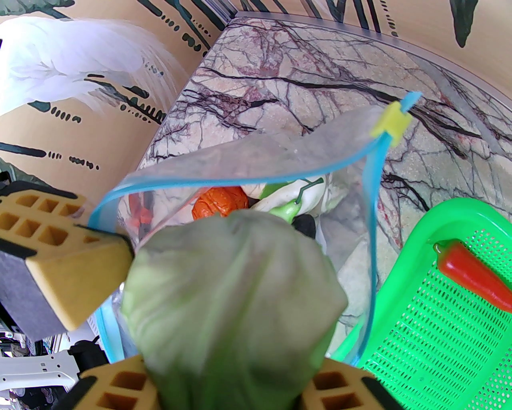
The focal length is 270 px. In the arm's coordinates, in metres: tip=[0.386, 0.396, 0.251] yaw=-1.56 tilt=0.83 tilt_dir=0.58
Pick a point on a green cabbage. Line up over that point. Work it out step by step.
Green cabbage: at (231, 288)
Going straight down, the gripper lands at: (338, 281)
Error right in the image ≈ 0.013 m, after correcting for the viewing angle (in raw pixels, the point is left of the landing spot)
Error up in the image ≈ 0.024 m, after correcting for the viewing angle (in raw pixels, the point is below the landing spot)
Image right, in the arm's axes = (cos(yaw), sin(yaw)) = (cos(-1.56), sin(-1.56)) = (0.011, -1.000)
Image up, in the arm's axes = (-sin(yaw), cos(yaw)) = (1.000, 0.011)
Move = error right × image right + error up × image up = 0.013 × (0.011, -1.000) + 0.024 × (1.000, 0.011) = (0.024, -0.013) m
New position = tip + move = (0.386, 0.396) + (0.024, -0.013) = (0.410, 0.383) m
Distance to move = √(0.024² + (-0.013)²) = 0.027 m
Lined up before moving (within 0.02 m)? 0.027 ≥ 0.02, so no
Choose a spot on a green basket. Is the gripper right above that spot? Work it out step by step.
Green basket: at (420, 320)
Going straight down, the gripper lands at: (338, 281)
Error right in the image ≈ 0.107 m
Error up in the image ≈ -0.056 m
Image right, in the arm's axes = (cos(yaw), sin(yaw)) = (cos(-1.56), sin(-1.56)) = (0.011, -1.000)
Image up, in the arm's axes = (-sin(yaw), cos(yaw)) = (1.000, 0.011)
Move = error right × image right + error up × image up = 0.107 × (0.011, -1.000) + (-0.056) × (1.000, 0.011) = (-0.055, -0.108) m
New position = tip + move = (0.386, 0.396) + (-0.055, -0.108) = (0.331, 0.288) m
Distance to move = √((-0.055)² + (-0.108)²) = 0.121 m
Lined up (within 0.02 m)? 0.121 ≥ 0.02, so no
